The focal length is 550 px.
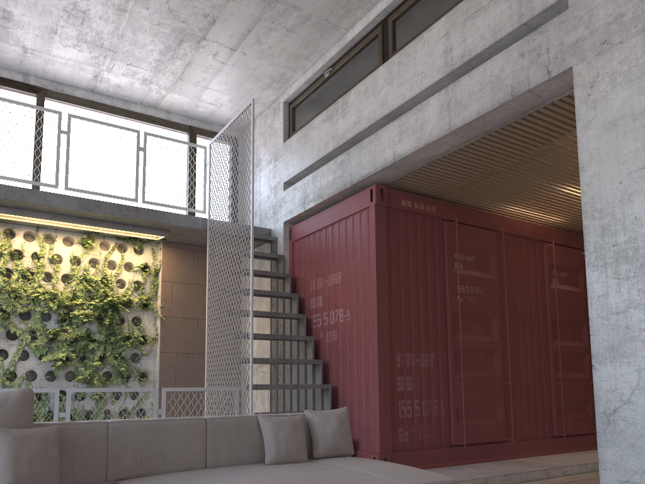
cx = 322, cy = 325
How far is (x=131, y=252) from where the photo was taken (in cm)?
775

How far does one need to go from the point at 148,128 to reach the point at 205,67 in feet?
4.83

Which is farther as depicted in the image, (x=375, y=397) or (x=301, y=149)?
(x=301, y=149)

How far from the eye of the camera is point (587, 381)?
25.5ft

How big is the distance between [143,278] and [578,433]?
20.8ft

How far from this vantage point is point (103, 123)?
265 inches

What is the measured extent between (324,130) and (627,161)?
400 centimetres

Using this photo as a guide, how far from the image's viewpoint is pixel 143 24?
6.31 m

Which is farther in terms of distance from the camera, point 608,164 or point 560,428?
point 560,428

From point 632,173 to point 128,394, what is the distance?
632cm

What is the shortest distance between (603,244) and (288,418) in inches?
96.1

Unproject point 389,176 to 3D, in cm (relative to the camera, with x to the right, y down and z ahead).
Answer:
(73, -161, 598)

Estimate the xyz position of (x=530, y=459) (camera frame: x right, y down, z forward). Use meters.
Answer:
(2.54, 1.64, 6.73)

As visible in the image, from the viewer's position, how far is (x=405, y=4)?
5.70 metres

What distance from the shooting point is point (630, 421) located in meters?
3.47

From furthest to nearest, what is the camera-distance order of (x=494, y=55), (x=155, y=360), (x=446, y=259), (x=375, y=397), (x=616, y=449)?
(x=155, y=360)
(x=446, y=259)
(x=375, y=397)
(x=494, y=55)
(x=616, y=449)

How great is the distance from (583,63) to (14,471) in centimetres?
438

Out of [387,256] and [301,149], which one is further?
[301,149]

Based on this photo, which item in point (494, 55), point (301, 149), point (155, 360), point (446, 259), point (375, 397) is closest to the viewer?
point (494, 55)

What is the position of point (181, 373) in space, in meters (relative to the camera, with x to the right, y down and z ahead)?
(-1.98, 0.68, 7.78)

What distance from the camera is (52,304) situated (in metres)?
6.92

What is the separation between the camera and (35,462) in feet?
9.34

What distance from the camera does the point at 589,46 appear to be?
3.85 m
